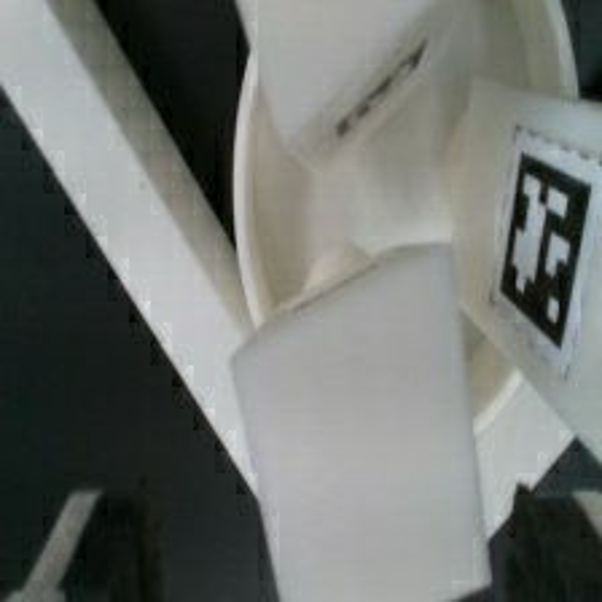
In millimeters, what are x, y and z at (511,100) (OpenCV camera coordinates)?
(52, -28, 107)

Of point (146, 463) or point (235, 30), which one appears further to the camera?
point (146, 463)

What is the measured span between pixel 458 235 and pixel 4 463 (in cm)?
18.9

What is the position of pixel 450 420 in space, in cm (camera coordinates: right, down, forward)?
(2.3, 1.1, 6.9)

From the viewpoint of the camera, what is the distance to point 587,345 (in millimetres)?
85

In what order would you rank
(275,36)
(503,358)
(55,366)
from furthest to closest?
(55,366) > (503,358) > (275,36)

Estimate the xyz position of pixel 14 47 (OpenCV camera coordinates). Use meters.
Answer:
(-0.083, -0.040, 0.121)

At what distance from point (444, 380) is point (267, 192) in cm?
9.0

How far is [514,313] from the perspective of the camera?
0.342 ft

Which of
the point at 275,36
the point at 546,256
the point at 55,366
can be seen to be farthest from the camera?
the point at 55,366

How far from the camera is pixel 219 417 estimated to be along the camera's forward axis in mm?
142

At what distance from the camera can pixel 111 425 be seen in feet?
0.580

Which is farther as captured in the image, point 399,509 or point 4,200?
point 4,200

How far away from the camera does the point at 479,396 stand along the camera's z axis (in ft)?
0.470

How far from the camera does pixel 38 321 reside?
6.63 inches

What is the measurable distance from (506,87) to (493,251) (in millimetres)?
24

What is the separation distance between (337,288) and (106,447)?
0.481ft

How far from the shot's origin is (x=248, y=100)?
121 mm

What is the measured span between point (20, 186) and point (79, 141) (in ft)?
0.169

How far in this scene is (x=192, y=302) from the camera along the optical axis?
13.5 cm

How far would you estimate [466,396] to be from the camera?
69mm

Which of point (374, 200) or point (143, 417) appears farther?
point (143, 417)

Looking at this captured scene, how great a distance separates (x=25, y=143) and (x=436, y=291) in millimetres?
155
